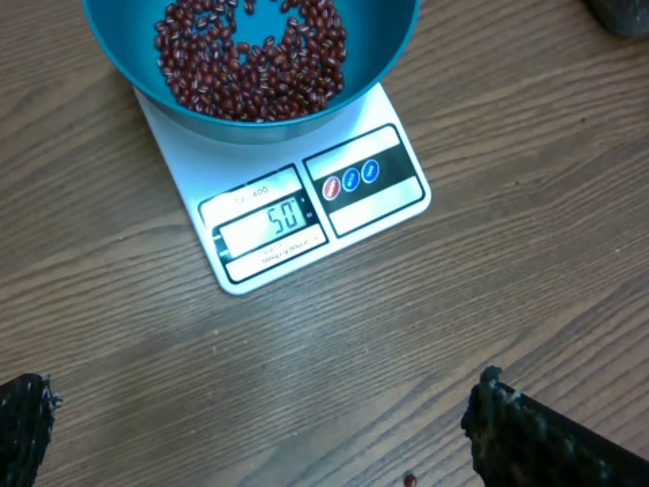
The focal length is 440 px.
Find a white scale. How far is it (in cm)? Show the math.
Pixel: (290, 198)
Endpoints: (182, 197), (391, 104)
Span in pixels = √((391 - 182)² + (197 - 104)²) = 229 px
Actual span ≈ 15.2 cm
Distance from the camera = focal length · actual span / span in pixels = 440 · 15.2 / 229 = 29.2 cm
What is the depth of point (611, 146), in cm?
32.5
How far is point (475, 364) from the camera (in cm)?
29.1
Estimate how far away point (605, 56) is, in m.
0.338
